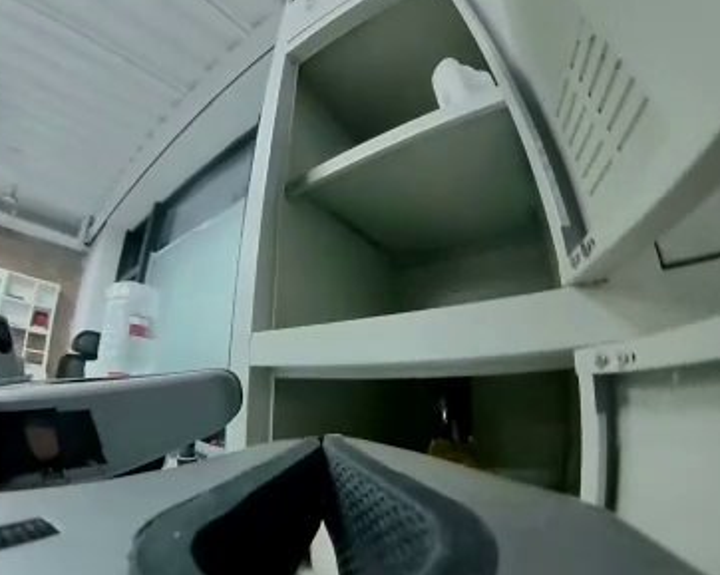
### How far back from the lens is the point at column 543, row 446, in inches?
17 in

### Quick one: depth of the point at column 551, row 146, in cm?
16 cm

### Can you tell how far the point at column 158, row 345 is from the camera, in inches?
49 in

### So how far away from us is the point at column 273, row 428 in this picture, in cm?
28 cm

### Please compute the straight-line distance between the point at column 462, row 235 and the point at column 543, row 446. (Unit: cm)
39 cm

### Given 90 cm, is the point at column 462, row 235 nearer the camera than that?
Yes

